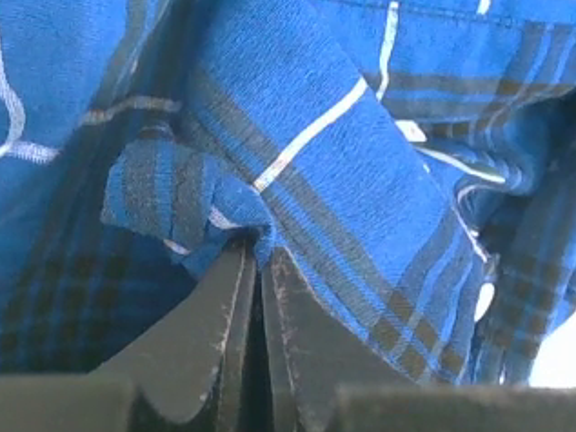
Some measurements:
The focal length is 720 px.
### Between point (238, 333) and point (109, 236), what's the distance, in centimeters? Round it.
7 cm

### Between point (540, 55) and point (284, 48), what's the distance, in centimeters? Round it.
10 cm

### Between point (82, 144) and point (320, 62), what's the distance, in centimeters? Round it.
6 cm

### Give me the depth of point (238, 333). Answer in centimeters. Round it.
10 cm

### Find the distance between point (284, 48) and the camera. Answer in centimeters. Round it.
16 cm

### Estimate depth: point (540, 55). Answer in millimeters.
216 mm

